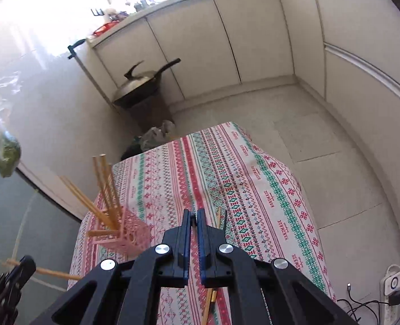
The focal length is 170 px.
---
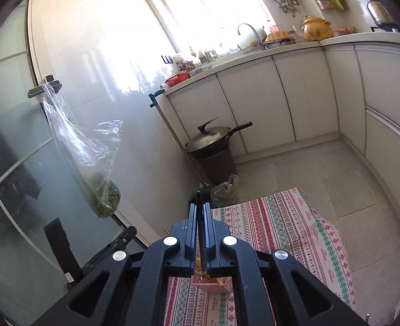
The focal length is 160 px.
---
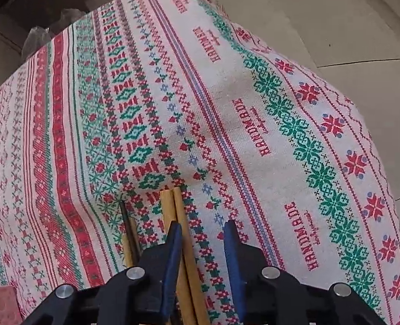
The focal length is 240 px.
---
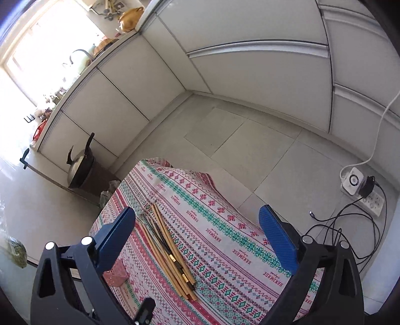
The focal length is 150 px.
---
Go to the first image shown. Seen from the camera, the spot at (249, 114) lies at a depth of 95.5 cm.
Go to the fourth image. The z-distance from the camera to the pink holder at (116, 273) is 28.6 cm.
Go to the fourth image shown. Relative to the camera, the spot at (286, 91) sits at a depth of 43.4 cm.
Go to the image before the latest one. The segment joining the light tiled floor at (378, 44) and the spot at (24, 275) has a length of 73.8 cm.
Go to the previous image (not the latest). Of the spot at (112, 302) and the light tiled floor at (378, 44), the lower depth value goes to the spot at (112, 302).
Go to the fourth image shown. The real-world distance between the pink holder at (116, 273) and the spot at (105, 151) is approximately 102.2 cm.
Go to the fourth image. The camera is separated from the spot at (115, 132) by 105.5 cm.
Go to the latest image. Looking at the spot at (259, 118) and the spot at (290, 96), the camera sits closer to the spot at (290, 96).
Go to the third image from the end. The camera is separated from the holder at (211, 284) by 28.3 cm.
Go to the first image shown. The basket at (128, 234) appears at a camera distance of 27.3 cm.
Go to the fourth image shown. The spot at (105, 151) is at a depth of 107.2 cm.
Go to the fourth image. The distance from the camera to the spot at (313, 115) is 40.5 cm.
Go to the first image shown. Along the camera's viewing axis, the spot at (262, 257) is 24.5 cm out.
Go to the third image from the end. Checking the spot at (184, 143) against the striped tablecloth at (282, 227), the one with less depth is the striped tablecloth at (282, 227).
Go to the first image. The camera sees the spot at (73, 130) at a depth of 63.0 cm.
